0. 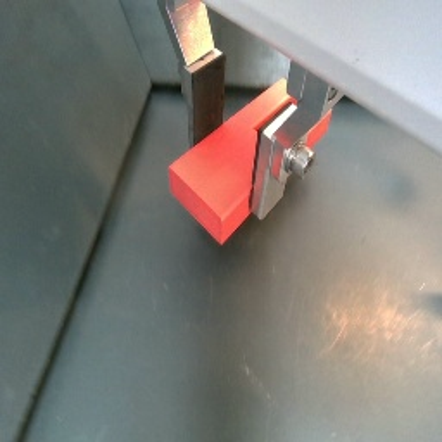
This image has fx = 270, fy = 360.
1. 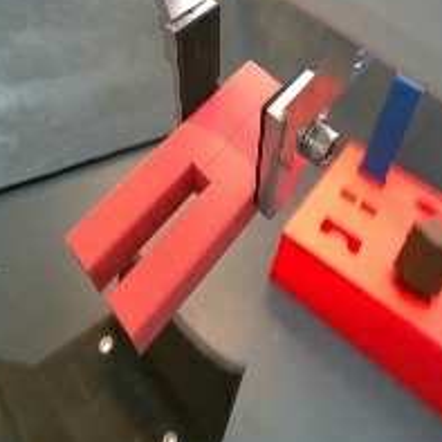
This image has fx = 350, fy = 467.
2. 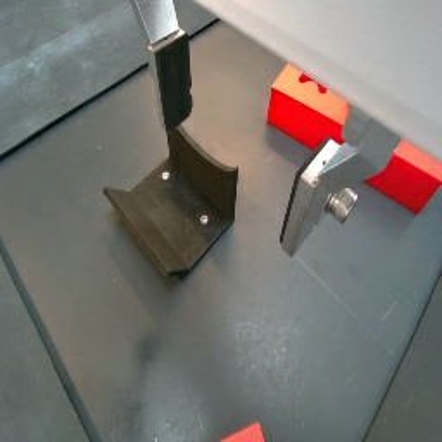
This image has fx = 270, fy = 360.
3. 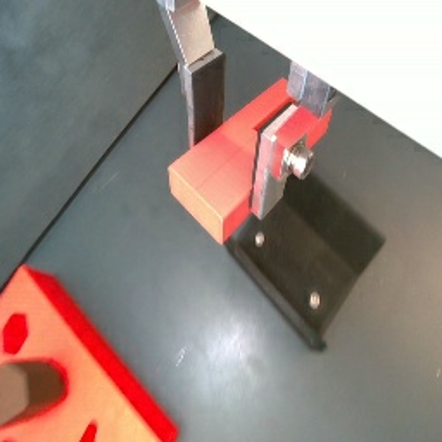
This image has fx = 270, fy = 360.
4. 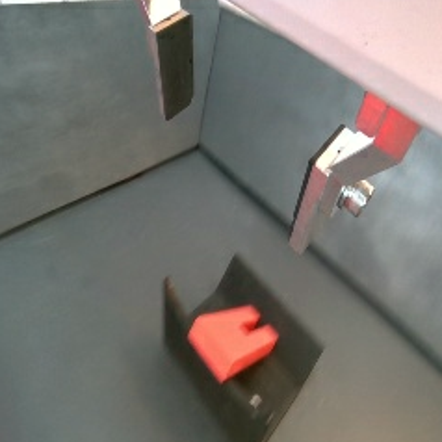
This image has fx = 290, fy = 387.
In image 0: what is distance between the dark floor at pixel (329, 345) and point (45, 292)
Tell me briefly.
~13.4 centimeters

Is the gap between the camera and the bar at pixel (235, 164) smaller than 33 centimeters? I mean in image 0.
Yes.

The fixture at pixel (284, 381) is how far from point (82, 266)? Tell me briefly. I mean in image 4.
Best guess: 24.9 centimeters.

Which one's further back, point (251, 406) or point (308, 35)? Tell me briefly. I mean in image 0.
Point (251, 406), it's more distant.

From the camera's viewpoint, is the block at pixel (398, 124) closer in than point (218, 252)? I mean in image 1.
No.

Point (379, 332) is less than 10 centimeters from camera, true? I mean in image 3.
No.

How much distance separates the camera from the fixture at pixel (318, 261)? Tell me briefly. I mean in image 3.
The camera is 29.2 centimeters from the fixture at pixel (318, 261).

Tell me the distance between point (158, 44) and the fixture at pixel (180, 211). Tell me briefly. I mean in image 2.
Around 20.7 centimeters, point to point.

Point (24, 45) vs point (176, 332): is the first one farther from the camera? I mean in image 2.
Yes.

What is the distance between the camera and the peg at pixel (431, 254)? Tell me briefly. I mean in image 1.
I'd say 29.8 centimeters.

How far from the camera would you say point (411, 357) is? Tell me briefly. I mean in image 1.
It's 31.0 centimeters away.

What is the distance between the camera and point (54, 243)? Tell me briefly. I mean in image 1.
Somewhere near 33.6 centimeters.

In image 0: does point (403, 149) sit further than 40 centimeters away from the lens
No.

